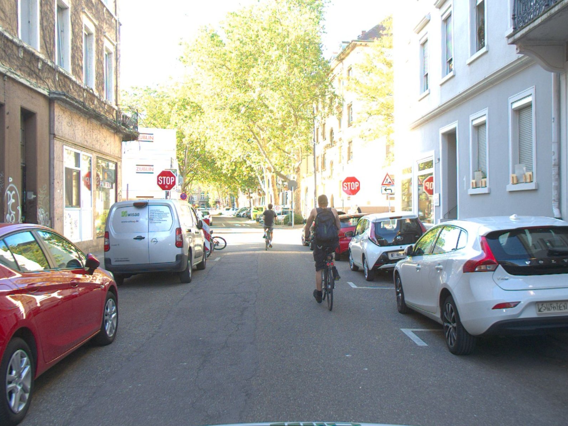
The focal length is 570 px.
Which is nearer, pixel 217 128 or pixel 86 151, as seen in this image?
pixel 86 151

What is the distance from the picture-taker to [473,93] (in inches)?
627

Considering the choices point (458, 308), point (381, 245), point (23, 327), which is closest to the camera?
point (23, 327)

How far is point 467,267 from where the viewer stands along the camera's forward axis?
20.4 ft

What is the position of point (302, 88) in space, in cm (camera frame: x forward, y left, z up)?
(4626, -152, 960)

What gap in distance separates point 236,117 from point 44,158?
33096 millimetres

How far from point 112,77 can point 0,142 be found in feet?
33.6

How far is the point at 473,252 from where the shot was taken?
20.5ft

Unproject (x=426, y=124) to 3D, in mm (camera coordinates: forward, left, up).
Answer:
(20848, -5178, 3071)

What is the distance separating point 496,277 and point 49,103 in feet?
45.5

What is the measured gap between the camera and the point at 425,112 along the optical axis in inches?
821

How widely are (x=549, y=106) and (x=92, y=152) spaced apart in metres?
14.3

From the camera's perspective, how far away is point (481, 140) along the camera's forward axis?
16.0 m

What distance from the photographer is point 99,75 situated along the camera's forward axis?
20899 millimetres

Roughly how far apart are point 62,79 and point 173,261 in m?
7.97

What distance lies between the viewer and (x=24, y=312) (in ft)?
14.3

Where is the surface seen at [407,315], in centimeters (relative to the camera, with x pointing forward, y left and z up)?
(869, -186, -149)

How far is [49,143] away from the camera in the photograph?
52.7 feet

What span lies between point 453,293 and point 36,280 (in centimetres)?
453

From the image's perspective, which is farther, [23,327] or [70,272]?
[70,272]

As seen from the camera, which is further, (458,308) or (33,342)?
(458,308)

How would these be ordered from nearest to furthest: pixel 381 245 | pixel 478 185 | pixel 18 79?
1. pixel 381 245
2. pixel 18 79
3. pixel 478 185

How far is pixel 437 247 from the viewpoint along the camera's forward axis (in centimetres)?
760
